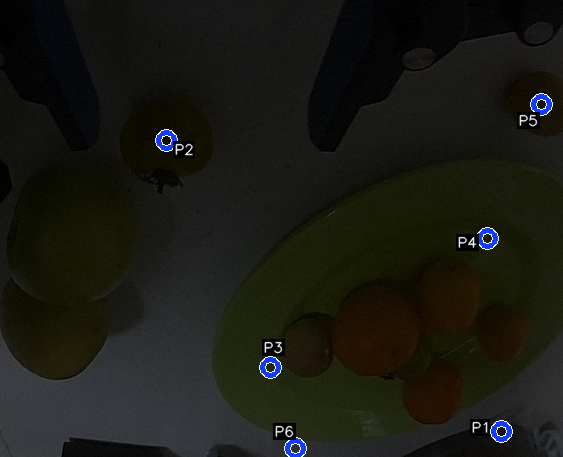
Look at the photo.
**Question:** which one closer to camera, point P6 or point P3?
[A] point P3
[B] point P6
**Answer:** A

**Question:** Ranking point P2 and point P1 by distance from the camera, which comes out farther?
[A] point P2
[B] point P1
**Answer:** B

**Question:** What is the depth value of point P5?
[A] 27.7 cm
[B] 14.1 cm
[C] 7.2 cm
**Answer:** B

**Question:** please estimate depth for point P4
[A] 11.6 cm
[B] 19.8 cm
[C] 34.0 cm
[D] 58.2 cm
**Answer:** B

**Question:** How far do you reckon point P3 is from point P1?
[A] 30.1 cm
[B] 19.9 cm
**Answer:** A

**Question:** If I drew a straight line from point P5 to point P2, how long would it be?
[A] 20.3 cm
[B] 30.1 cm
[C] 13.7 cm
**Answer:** C

